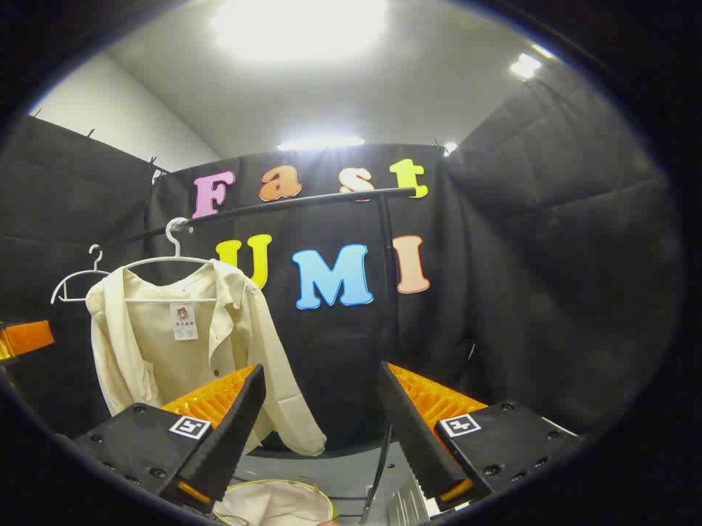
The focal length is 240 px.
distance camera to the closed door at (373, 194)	Not in this picture
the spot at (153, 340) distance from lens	32.4 cm
